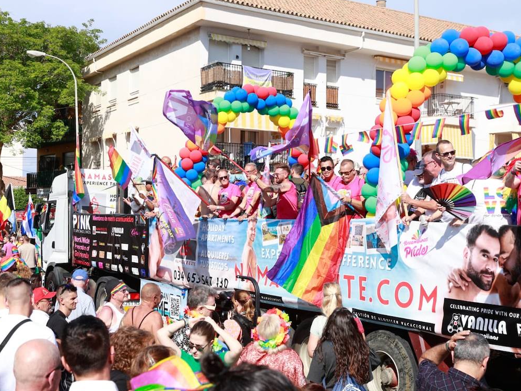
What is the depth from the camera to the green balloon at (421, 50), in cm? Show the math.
Edge pixels: (414, 51), (430, 51)
True size across the line of sight ≈ 20.5 cm
Apparent size = 430 − 414 = 16 px
Focal length ≈ 630 px
Distance from the camera = focal length × true size / apparent size = 630 × 20.5 / 16 = 807.2 cm
